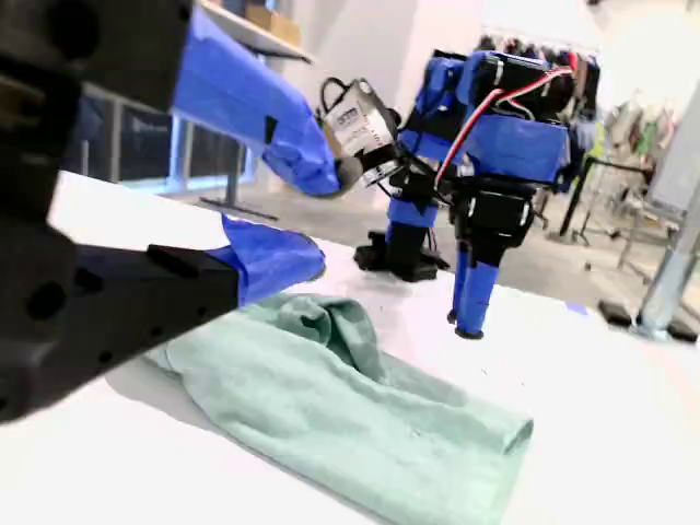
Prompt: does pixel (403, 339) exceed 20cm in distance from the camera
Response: yes

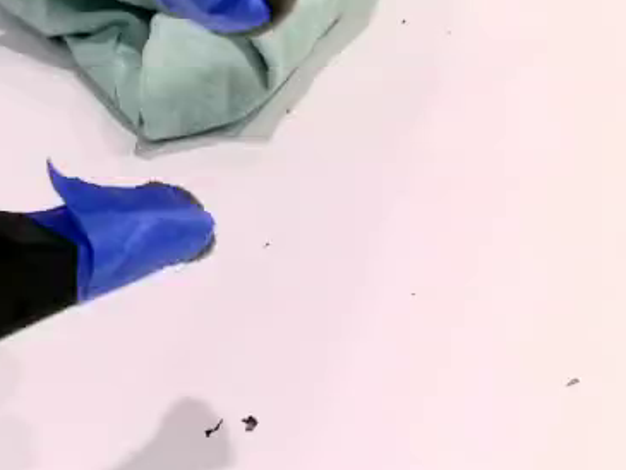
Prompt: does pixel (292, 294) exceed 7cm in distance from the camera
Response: yes

